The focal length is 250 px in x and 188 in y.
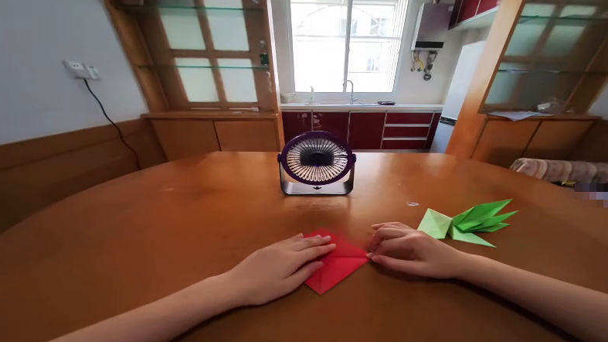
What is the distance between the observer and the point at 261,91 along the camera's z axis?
194.6 cm

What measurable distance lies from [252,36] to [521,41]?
1728 millimetres

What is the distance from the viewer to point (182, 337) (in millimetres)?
214

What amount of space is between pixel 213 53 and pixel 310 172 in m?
1.81

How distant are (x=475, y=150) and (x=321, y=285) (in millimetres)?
2043

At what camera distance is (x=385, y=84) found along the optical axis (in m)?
3.38

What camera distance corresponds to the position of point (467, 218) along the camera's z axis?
38.8 centimetres

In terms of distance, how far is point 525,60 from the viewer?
1737mm

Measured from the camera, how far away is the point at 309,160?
21.09 inches

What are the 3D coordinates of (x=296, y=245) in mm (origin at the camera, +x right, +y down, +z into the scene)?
(-9, 130, 308)

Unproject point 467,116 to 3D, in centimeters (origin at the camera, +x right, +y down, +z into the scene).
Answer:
(125.1, -54.3, 185.3)

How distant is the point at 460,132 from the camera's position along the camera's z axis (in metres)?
1.89

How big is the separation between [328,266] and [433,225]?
0.22 m

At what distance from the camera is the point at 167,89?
198.2 centimetres

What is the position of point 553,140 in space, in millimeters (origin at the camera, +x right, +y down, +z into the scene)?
(1902, -307, 1758)

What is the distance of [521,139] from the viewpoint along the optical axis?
1745 millimetres

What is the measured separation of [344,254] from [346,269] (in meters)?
0.03
